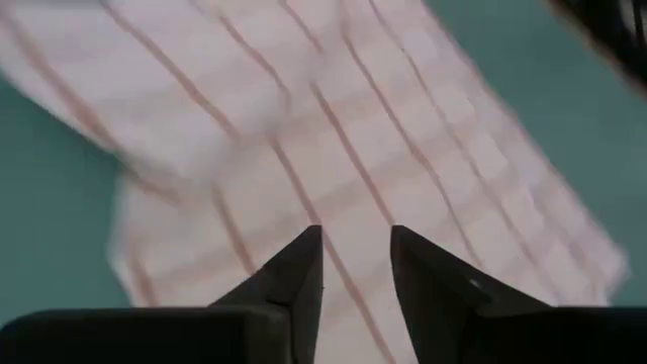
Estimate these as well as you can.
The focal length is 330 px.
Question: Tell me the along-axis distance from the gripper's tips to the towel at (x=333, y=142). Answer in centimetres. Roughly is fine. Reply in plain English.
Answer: Moving straight along its axis, the tool tip reaches the level of the towel at (x=333, y=142) after 17 centimetres.

